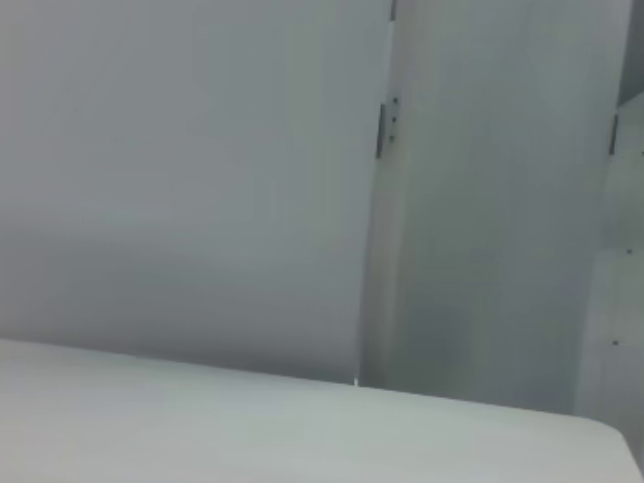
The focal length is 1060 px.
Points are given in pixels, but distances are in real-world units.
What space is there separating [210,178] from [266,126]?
0.200 feet

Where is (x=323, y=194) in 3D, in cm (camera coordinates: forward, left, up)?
(84.0, -0.1, 3.7)

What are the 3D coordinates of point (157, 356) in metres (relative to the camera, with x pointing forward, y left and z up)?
(0.862, 0.134, -0.094)

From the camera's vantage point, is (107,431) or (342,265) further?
(342,265)

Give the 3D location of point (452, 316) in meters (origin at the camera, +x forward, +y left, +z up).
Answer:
(0.859, -0.103, -0.060)

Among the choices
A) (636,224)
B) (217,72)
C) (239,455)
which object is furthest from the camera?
(636,224)

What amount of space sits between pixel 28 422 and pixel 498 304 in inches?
15.20

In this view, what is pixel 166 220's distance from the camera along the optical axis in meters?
0.84

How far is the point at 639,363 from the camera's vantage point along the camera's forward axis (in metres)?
1.75

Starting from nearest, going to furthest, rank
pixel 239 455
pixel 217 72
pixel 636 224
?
1. pixel 239 455
2. pixel 217 72
3. pixel 636 224

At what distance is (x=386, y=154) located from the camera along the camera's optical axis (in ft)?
2.75

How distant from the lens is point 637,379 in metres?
1.76

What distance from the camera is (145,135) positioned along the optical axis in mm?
834

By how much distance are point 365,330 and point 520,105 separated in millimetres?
219

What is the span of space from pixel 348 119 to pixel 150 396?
0.26 m

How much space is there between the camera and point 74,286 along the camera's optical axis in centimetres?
85.5

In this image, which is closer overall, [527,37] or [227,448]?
[227,448]

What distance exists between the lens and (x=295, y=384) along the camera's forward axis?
2.649 feet

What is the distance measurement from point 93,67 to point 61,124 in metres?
0.05

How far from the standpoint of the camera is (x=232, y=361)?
33.90 inches

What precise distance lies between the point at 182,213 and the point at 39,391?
0.19m

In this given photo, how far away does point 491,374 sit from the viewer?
2.872ft

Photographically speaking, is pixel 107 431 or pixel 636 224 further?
pixel 636 224
